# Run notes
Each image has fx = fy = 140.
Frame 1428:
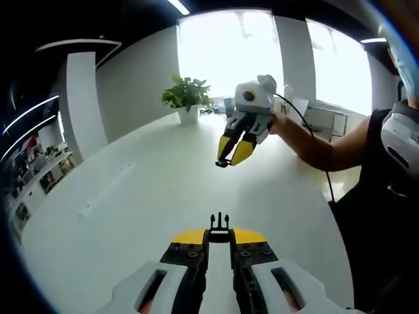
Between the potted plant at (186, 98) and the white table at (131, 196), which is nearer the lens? The white table.
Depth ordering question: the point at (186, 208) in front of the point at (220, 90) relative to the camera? Yes.
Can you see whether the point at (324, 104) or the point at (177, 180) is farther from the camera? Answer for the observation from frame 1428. The point at (324, 104).
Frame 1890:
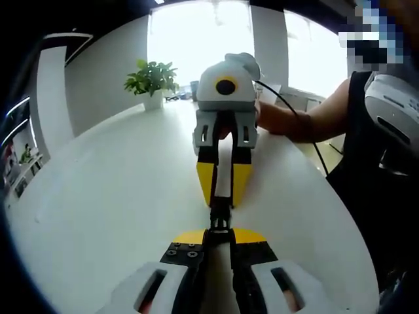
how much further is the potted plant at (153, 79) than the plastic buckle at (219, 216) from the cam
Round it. Roughly 0.53 m.
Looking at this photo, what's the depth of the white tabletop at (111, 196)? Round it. Roughly 0.16 m.
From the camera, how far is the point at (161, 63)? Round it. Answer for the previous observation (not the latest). Roughly 1.85 m.
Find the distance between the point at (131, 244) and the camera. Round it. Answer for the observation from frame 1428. Roughly 0.18 m.
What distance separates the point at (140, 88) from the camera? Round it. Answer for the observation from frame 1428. Roughly 2.08 m.
